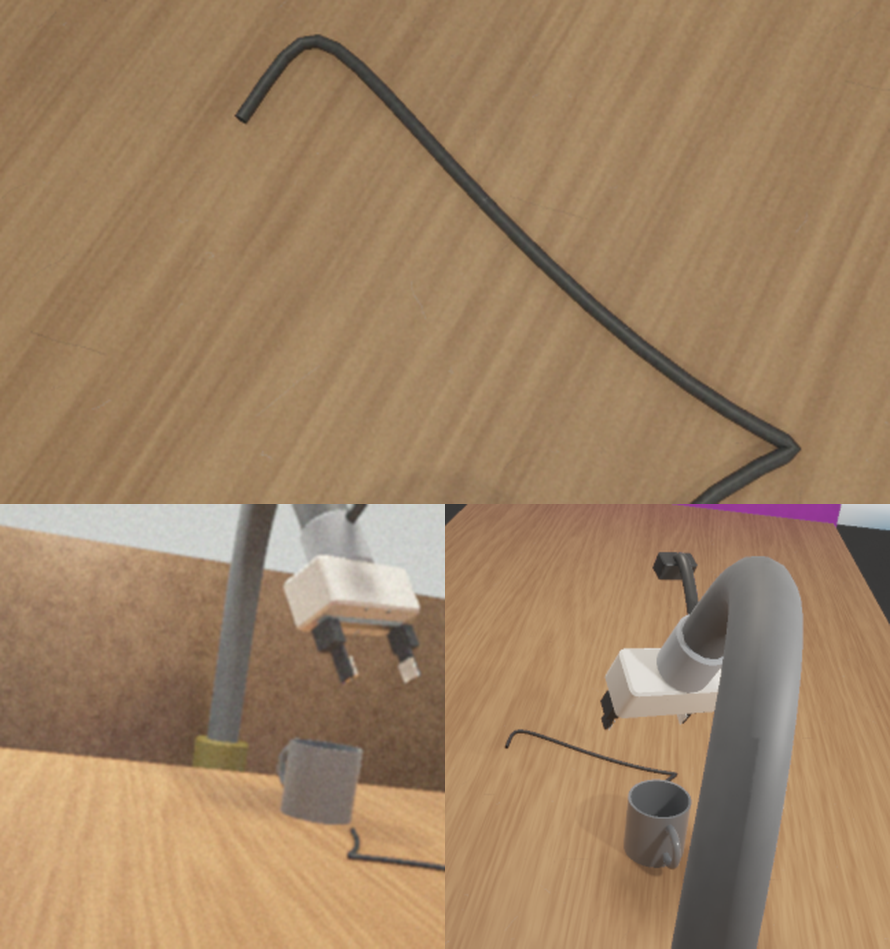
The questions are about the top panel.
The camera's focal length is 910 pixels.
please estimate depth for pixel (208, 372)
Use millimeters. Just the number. 351
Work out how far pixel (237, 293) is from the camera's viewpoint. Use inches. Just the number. 14.2
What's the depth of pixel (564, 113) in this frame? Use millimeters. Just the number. 371
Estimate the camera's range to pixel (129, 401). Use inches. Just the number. 13.8
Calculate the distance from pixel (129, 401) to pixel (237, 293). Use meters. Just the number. 0.056
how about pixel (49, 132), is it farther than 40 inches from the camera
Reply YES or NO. NO
